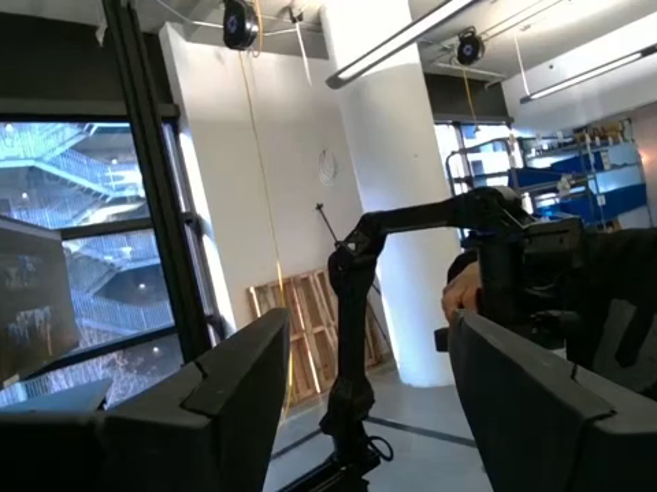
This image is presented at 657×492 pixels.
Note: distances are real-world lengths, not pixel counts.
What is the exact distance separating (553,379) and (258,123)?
11.883 ft

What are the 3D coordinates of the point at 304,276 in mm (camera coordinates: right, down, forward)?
(-193, 248, 3559)

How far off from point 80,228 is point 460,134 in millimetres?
4011

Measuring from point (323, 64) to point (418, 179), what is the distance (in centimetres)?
137.3

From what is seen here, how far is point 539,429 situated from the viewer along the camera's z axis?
68 millimetres

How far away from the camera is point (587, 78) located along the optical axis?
4.911 meters

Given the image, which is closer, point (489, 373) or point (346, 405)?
point (489, 373)

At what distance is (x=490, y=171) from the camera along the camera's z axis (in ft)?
16.840

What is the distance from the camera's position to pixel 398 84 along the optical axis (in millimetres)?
3308

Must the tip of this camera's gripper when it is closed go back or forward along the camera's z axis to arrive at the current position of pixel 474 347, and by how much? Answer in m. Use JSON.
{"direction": "back", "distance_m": 0.019}

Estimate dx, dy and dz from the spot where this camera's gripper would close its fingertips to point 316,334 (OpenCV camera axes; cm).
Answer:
(-10.5, 69.4, 347.0)

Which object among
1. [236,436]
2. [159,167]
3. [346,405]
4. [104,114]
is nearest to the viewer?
[236,436]

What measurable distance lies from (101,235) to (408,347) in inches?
95.20

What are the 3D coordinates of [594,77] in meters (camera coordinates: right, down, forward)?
(2.934, -1.863, 4.869)

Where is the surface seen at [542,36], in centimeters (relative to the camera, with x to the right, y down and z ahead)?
(231.9, -227.5, 479.1)

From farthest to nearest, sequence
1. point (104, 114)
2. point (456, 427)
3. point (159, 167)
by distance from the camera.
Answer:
point (104, 114), point (456, 427), point (159, 167)

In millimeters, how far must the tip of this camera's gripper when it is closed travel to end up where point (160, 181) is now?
571

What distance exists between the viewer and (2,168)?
286.7 cm

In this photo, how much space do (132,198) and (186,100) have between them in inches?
32.83

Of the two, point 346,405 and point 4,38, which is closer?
point 346,405

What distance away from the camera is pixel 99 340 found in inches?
119.77

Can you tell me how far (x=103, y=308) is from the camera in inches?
121.47

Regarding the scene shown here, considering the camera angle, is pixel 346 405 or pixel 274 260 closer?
pixel 346 405

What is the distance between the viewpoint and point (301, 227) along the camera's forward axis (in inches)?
141.18

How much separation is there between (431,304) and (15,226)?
281.4cm

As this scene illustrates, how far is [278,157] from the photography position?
3.549 metres

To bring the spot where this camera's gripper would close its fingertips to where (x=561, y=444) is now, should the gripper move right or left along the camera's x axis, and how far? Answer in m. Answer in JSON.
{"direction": "right", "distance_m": 0.024}
